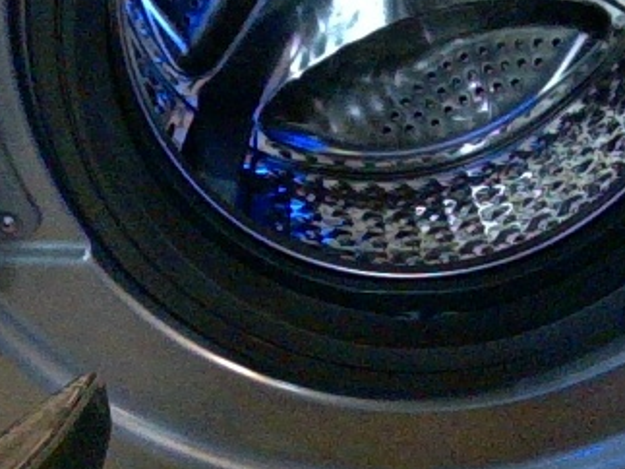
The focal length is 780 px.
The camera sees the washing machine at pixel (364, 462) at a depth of 0.46 m.
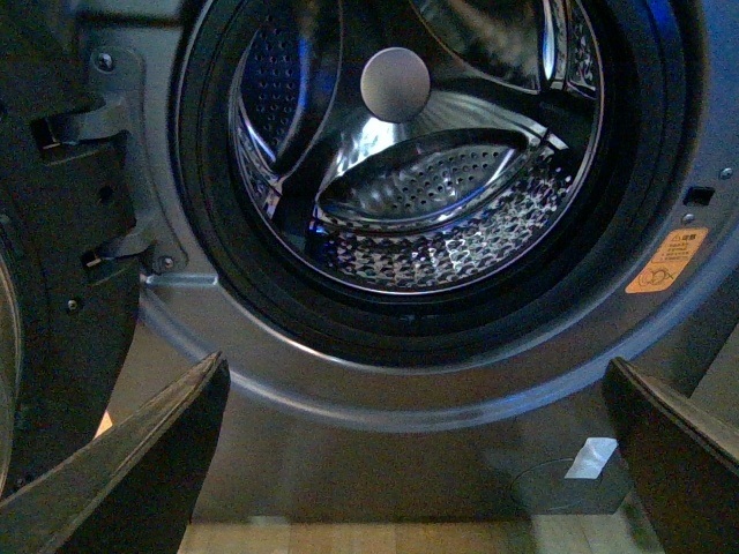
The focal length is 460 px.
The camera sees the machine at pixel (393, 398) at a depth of 0.46 m.
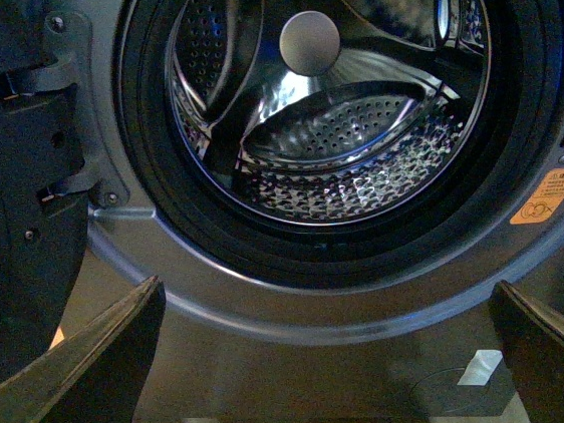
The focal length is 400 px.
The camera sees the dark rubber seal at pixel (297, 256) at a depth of 0.45 m.
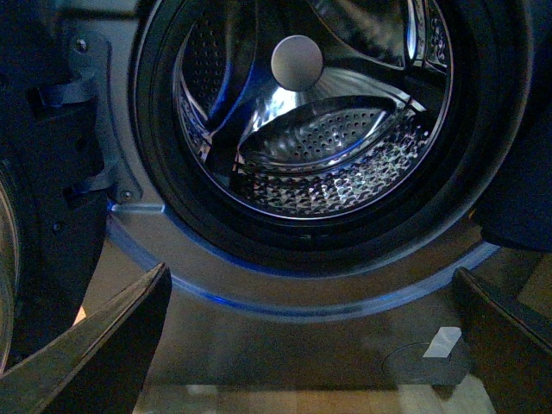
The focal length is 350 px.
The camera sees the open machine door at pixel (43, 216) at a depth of 0.27 m.
